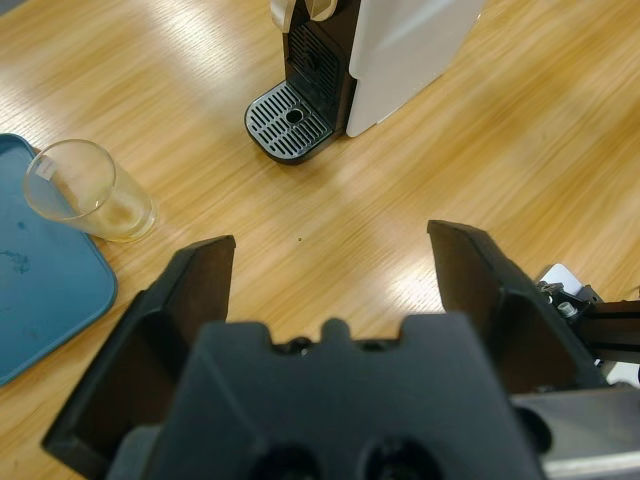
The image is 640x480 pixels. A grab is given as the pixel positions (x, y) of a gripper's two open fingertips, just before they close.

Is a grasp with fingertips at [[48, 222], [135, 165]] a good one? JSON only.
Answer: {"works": true}

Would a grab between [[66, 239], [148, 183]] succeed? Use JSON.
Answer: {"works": true}

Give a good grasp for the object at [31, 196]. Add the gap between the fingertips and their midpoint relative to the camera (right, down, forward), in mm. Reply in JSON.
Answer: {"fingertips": [[58, 233], [123, 154]], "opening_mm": 90, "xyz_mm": [-212, -60, 266]}

